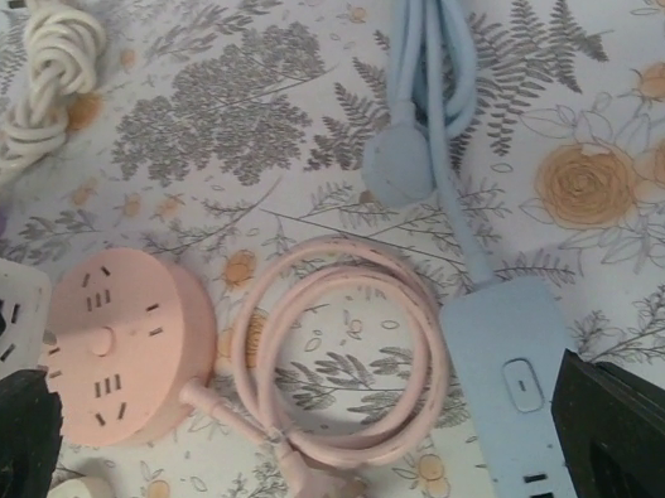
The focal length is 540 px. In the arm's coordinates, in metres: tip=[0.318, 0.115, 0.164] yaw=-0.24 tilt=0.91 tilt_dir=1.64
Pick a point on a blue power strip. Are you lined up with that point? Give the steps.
Blue power strip: pixel (515, 405)
Going straight down, the gripper lands at: (458, 421)
Gap right in the image ~ 0.026 m
Gap up in the image ~ 0.004 m
Image right, in the arm's axes = (cos(yaw), sin(yaw)) = (cos(-0.24), sin(-0.24)) = (0.971, -0.238)
Image up, in the arm's axes = (-sin(yaw), cos(yaw)) = (0.238, 0.971)
Move = gap right * image right + gap up * image up = 0.026 * (0.971, -0.238) + 0.004 * (0.238, 0.971) = (0.026, -0.002) m
Target = tip + move = (0.318, 0.115) + (0.026, -0.002) = (0.344, 0.113) m
Length of the move = sqrt(0.026**2 + (-0.002)**2) = 0.026 m
Lined up (within 0.02 m)? 0.026 >= 0.02, so no
